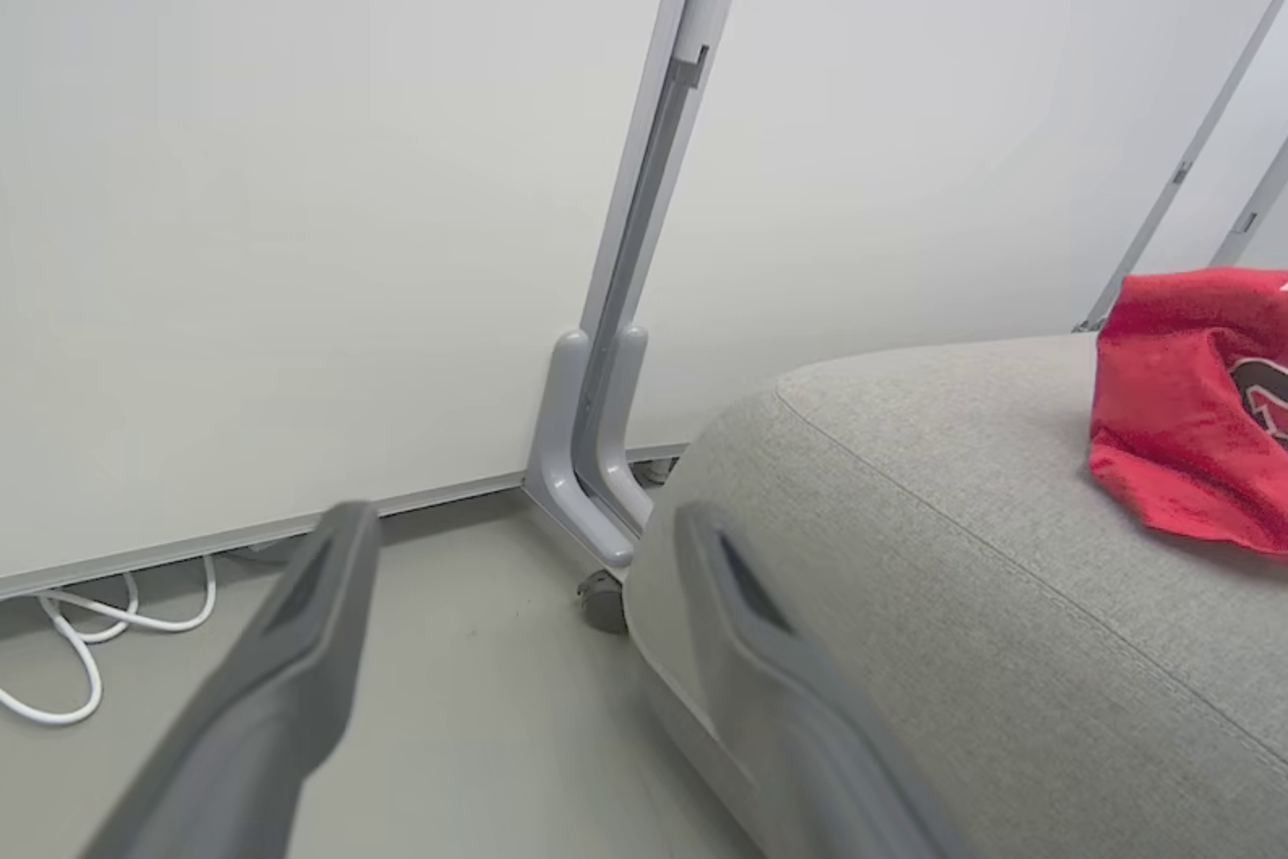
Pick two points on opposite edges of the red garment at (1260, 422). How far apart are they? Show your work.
Physical size ≈ 14.2 cm
Edge pixels: (1250, 548), (1273, 270)
Size in pixels = sqrt((1273 - 1250)^2 + (548 - 270)^2) = 279 px
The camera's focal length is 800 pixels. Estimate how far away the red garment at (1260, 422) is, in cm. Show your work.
Depth = focal length * physical size / size in pixels = 800 * 14.2 / 279 = 40.7 cm
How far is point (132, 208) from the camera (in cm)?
49.3
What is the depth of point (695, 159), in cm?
73.3
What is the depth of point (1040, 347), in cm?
62.8
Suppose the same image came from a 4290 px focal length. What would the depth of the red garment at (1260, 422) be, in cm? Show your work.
Depth = focal length * physical size / size in pixels = 4290 * 14.2 / 279 = 218.3 cm
